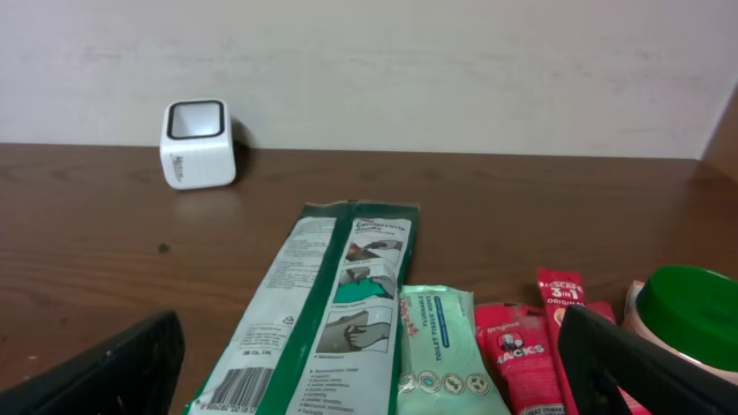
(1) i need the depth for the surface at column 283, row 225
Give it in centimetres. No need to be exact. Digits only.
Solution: 43
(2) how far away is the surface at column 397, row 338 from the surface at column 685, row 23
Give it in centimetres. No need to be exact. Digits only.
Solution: 60
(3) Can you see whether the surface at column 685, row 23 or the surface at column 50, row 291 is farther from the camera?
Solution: surface at column 685, row 23
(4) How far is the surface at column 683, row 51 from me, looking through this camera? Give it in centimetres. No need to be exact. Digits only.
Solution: 53
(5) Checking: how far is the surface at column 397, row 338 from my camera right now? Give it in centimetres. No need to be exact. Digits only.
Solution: 25
